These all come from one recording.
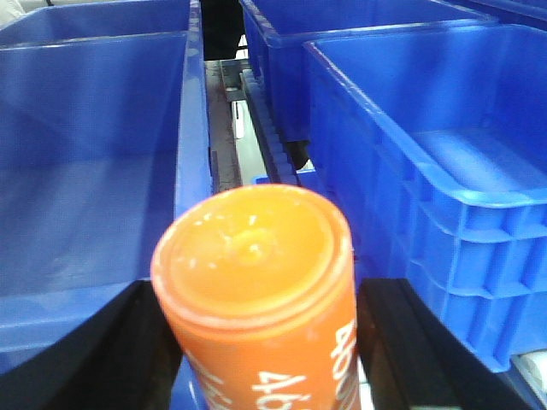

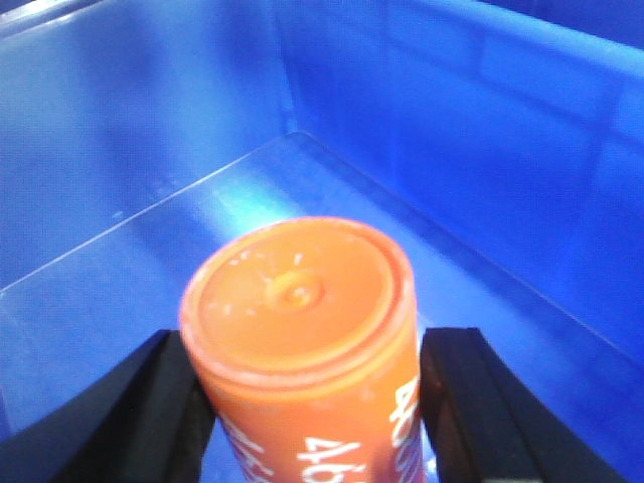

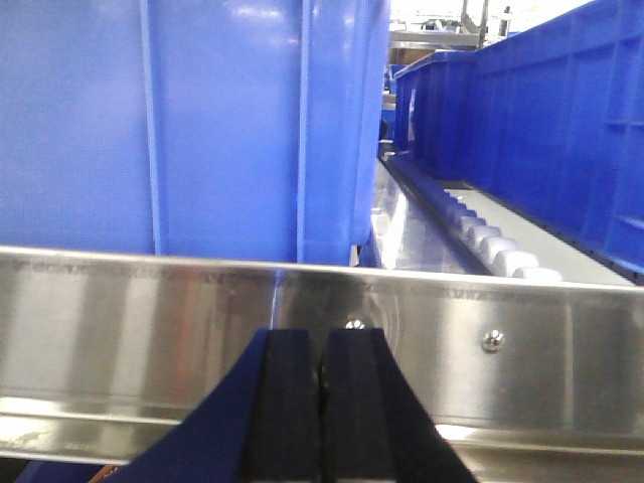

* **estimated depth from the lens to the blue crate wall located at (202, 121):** 22.2 cm
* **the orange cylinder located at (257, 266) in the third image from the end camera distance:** 8.9 cm
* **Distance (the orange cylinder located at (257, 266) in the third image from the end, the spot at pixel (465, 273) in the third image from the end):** 22.6 cm
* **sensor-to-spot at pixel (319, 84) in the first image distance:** 51.4 cm
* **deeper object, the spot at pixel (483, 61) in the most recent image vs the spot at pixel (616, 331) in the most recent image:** the spot at pixel (483, 61) in the most recent image
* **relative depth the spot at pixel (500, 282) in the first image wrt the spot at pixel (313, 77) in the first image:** -27.1 cm
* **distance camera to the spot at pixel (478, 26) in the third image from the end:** 60.2 cm
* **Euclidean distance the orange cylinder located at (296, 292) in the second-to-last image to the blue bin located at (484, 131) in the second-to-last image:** 21.5 cm
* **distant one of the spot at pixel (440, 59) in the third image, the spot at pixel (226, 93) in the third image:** the spot at pixel (440, 59) in the third image
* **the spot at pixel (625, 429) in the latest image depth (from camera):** 22.0 cm
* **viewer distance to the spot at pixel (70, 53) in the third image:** 21.9 cm
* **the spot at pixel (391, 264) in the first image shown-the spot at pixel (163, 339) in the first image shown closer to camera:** the spot at pixel (163, 339) in the first image shown
